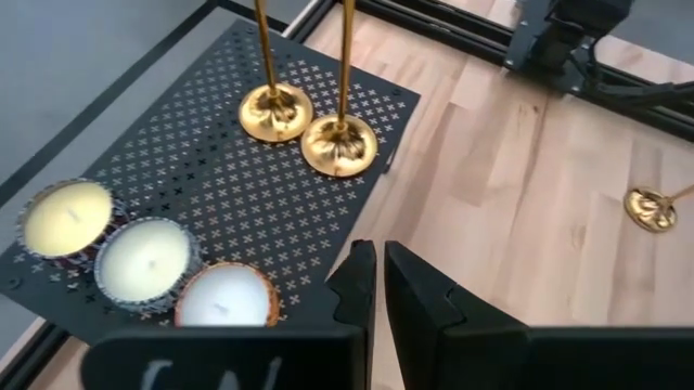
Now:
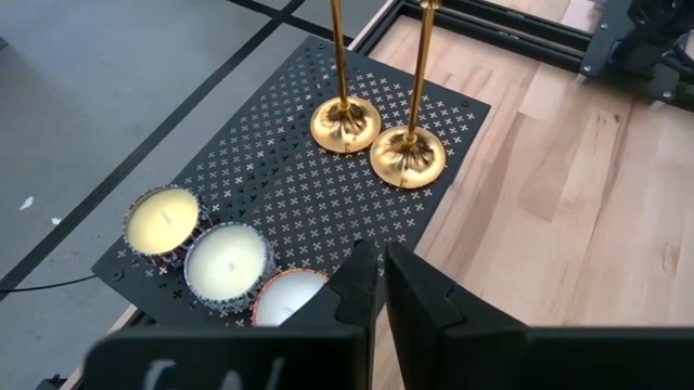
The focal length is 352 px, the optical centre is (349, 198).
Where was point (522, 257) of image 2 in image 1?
[453, 241]
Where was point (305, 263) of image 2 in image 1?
[235, 257]
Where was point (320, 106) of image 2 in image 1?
[249, 93]
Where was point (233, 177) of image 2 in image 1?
[155, 168]
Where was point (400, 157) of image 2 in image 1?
[332, 146]
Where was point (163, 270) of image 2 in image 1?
[73, 273]
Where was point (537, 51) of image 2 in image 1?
[467, 44]
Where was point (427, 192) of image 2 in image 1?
[359, 180]
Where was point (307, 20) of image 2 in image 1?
[241, 3]
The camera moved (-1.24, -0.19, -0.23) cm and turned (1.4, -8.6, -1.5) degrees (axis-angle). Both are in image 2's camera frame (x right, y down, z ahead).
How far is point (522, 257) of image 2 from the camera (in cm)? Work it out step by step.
Match in image 1: (453, 241)
Lens distortion: small
Without the rotation = (453, 241) rotated by (-1.4, 8.6, 1.5) degrees = (513, 256)
Disparity in x = 513 − 522 = -9 px, too small to triangulate
Depth by eye ≈ 41.4 cm
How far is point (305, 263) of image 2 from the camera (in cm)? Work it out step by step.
Match in image 1: (235, 257)
Lens distortion: small
Without the rotation = (235, 257) rotated by (-1.4, 8.6, 1.5) degrees = (289, 261)
Disparity in x = 289 − 305 = -16 px
Pixels from centre = 289 − 349 = -60 px
Depth = (focal length × move right − pixels from centre × move ahead) ÷ disparity = (352 × (-1.24) − (-60) × (-0.23)) ÷ (-16) = (-436.48 − 13.8) ÷ (-16) = -450.28 ÷ (-16) = 28.1 cm
